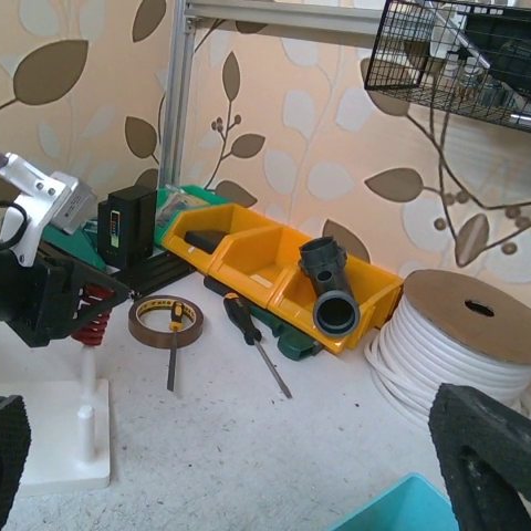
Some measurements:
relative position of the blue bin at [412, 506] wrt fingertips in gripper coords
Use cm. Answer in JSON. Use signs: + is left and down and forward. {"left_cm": -15.1, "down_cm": 25.3, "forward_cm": 14.8}
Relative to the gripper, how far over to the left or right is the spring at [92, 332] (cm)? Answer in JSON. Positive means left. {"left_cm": 11.3}
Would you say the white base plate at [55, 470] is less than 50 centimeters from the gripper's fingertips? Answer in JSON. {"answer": true}
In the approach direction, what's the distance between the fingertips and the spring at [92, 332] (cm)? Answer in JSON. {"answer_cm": 23.0}
